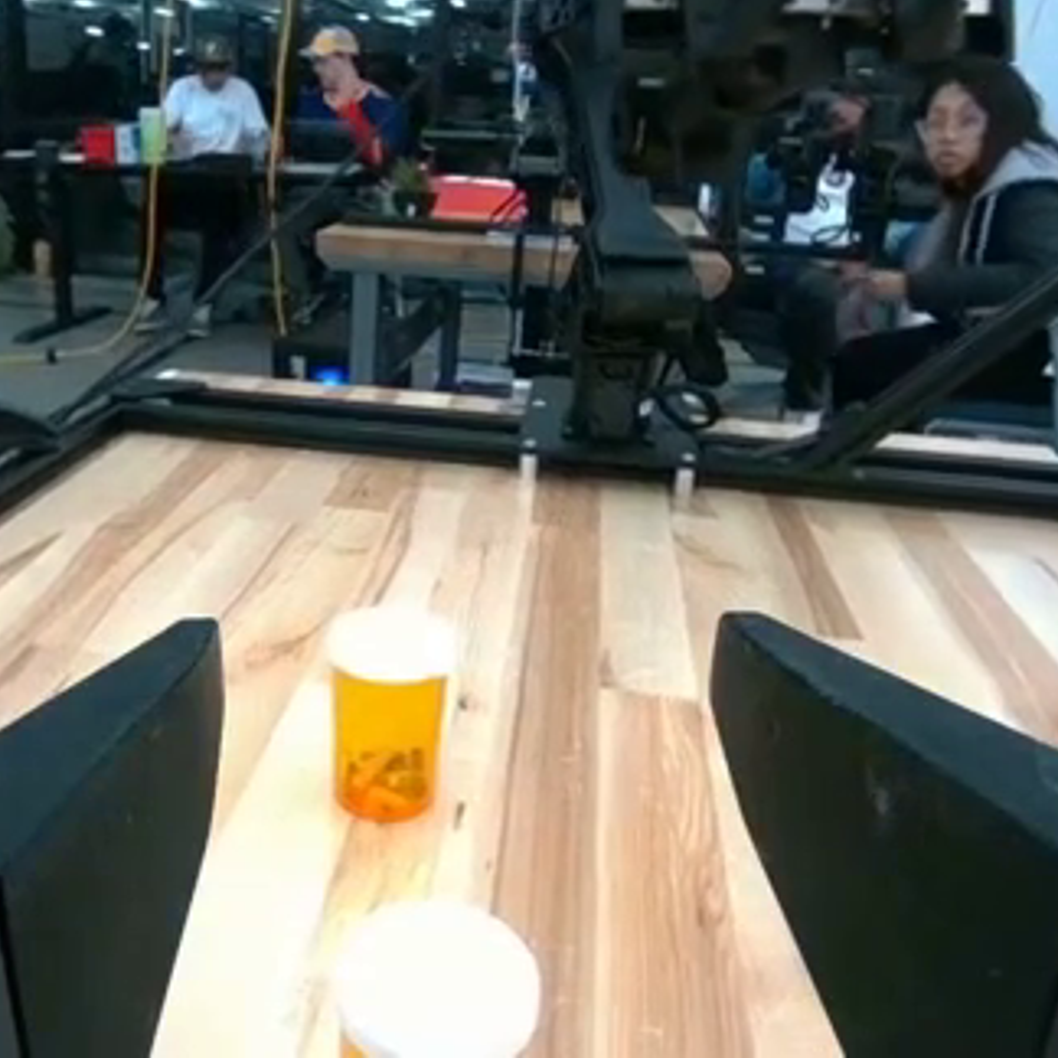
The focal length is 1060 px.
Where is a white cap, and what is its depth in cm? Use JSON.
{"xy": [435, 977], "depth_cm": 23.0}
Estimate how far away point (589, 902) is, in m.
0.352
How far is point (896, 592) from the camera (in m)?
0.597
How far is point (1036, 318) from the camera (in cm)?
66.8
